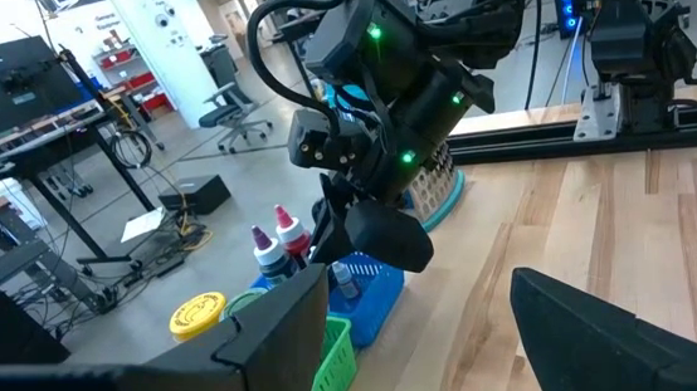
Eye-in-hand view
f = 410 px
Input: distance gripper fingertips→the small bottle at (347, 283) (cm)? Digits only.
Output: 35
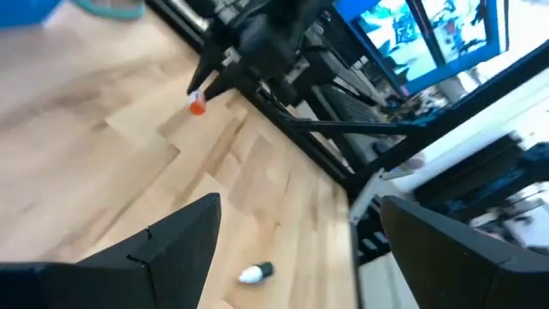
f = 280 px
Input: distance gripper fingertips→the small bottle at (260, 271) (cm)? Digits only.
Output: 25
